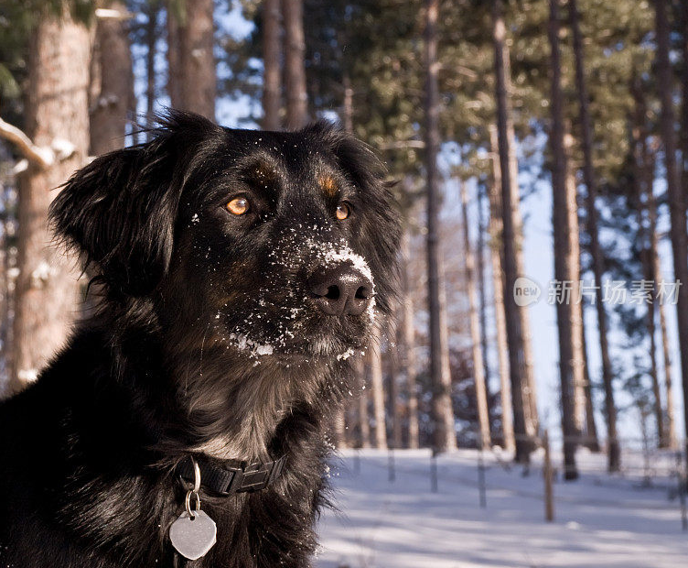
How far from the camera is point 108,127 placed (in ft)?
35.5

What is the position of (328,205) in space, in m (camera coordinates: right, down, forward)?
(-0.06, -0.33, 3.18)

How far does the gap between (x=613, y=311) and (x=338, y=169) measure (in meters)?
28.6

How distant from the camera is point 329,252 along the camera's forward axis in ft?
8.71

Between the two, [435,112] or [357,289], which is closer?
[357,289]

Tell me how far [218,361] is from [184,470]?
427 millimetres

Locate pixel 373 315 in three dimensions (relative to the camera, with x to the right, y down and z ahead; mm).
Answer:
(113, 120, 2828)

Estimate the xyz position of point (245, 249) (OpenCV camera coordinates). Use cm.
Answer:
(-37, -13, 282)

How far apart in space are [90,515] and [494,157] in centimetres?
2516

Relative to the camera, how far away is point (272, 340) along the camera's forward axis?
2.64 m

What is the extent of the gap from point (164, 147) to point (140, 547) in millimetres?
1562

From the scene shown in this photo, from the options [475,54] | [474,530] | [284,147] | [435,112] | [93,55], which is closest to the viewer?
[284,147]

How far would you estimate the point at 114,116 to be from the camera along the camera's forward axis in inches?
429

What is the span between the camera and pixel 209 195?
2.96 m

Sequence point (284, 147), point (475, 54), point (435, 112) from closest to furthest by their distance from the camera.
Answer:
point (284, 147) → point (435, 112) → point (475, 54)

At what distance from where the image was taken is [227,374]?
9.54 ft

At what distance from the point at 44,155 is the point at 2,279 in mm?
27251

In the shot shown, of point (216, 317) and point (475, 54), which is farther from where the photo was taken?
point (475, 54)

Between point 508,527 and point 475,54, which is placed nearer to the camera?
point 508,527

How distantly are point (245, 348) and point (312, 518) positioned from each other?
814mm

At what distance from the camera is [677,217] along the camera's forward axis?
1428 cm

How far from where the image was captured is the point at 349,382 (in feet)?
10.7

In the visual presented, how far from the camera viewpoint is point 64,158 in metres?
7.13
